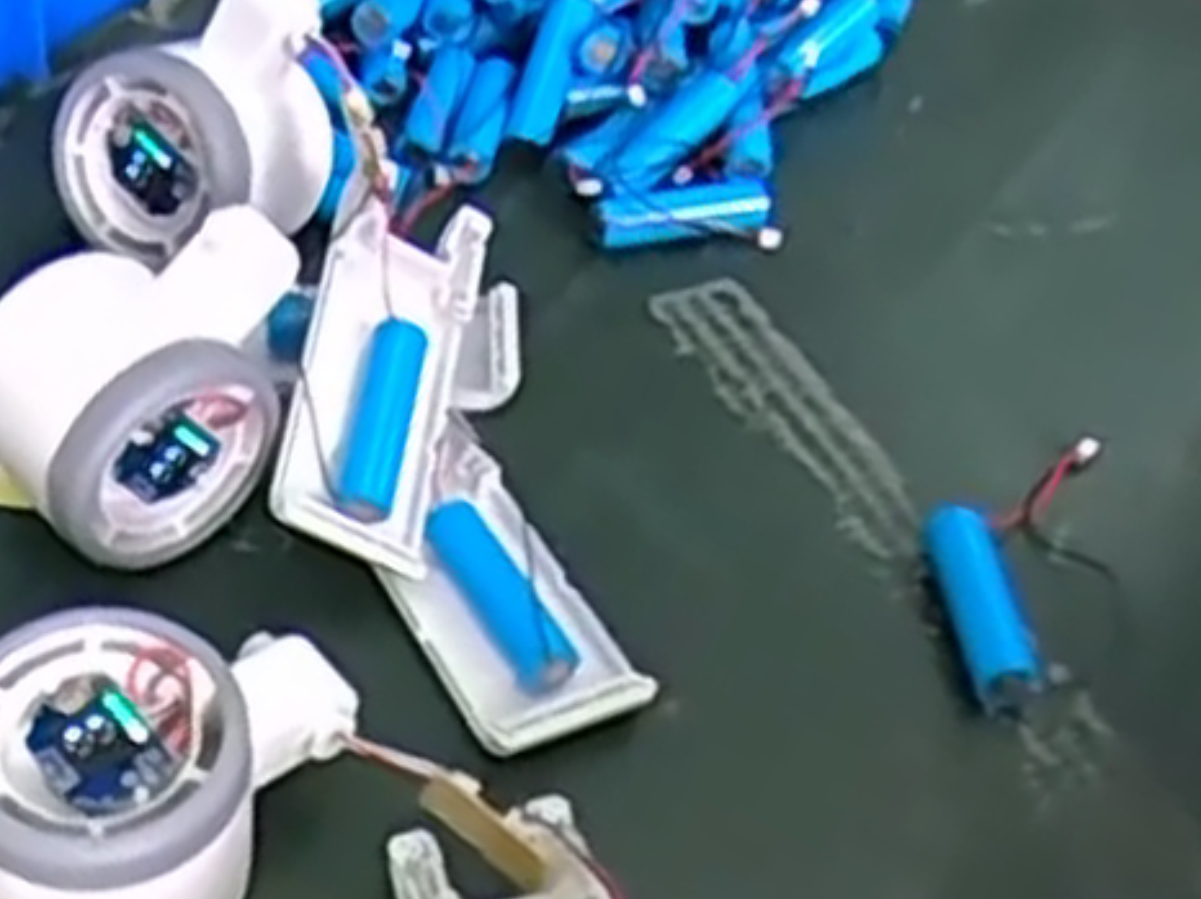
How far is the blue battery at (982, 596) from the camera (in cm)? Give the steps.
Opposite edges: (944, 503), (1016, 706)
Physical span ≈ 4.9 cm
Apparent span = √((1016 - 944)² + (706 - 503)²) = 215 px
Focal length ≈ 1930 px
Depth = focal length · physical span / apparent span = 1930 · 4.9 / 215 = 44.0 cm
